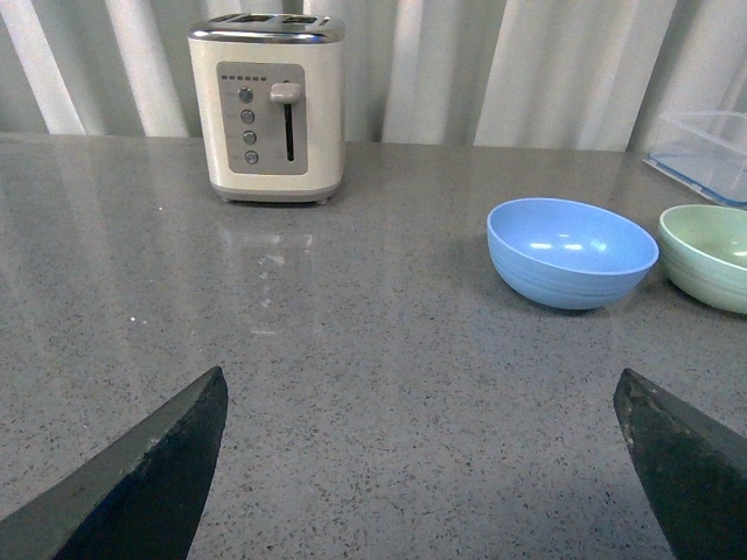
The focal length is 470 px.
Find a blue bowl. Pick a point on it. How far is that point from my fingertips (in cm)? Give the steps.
Where the fingertips would meet: at (414, 385), depth ≈ 10.2 cm
Blue bowl: at (566, 253), depth ≈ 42.2 cm
Forward = object depth - fingertip depth = 42.2 - 10.2 = 32.0 cm
Right of the fingertips ≈ 16.7 cm
Down from the fingertips ≈ -5.2 cm
Distance = √(forward² + right² + down²) = √(32.0² + 16.7² + (-5.2)²) = 36.5 cm
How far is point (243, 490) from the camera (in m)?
0.233
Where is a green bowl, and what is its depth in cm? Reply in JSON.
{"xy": [702, 238], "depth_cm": 43.9}
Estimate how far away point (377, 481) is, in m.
0.240
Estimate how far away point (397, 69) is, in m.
0.695
